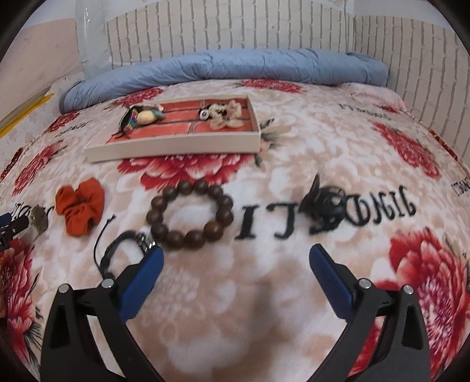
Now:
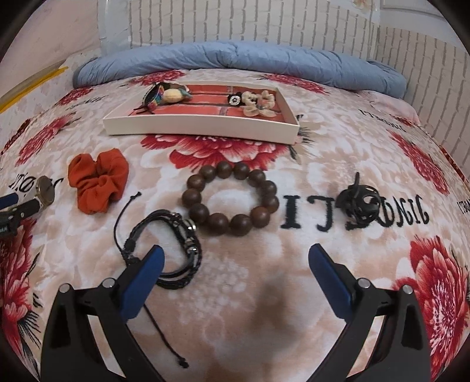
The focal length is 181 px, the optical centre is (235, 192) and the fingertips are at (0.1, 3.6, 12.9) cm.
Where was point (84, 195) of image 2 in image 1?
[70, 221]
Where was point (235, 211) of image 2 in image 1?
[193, 226]
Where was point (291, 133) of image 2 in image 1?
[254, 141]
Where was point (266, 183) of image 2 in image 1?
[222, 198]
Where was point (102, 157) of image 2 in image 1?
[81, 187]
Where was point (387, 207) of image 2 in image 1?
[362, 204]
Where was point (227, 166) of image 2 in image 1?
[186, 184]
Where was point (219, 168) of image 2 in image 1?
[179, 187]
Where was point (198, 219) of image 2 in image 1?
[158, 237]
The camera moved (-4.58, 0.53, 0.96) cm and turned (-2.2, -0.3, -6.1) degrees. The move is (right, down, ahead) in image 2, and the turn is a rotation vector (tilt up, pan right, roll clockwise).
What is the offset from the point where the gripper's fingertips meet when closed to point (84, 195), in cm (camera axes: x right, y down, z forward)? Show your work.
Match in image 1: (70, 221)
Lens distortion: too large to triangulate
Depth by eye: about 14.4 cm
Right of the camera: about -16.3 cm
Down from the camera: about 0.3 cm
Offset = (right, down, depth) - fingertips = (-16.3, 0.3, 14.4) - (0.1, 3.6, 12.9) = (-16.4, -3.3, 1.5) cm
Between the fingers? no
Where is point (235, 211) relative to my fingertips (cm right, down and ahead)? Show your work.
Match in image 1: (193, 226)
Lens distortion: small
Without the rotation = (193, 226) rotated by (2.2, 0.3, 6.1) degrees = (191, 214)
Shift in x = 191 - 235 = -44 px
Pixels from centre = 191 - 235 = -44 px
Depth = (focal length * move right - pixels from centre * move ahead) / shift = (181 * (-4.58) - (-44) * 0.96) / (-44) = (-828.98 - (-42.24)) / (-44) = -786.74 / (-44) = 17.9 cm
Right of the camera = (x - centre x) * depth / focal length = (235 - 235) * 17.9 / 181 = 0.0 cm
Down from the camera = (y - centre y) * depth / focal length = (211 - 192) * 17.9 / 181 = 1.9 cm
Offset = (right, down, depth) - fingertips = (0.0, 1.9, 17.9) - (0.1, 3.6, 12.9) = (-0.1, -1.7, 5.0) cm
Between the fingers? no
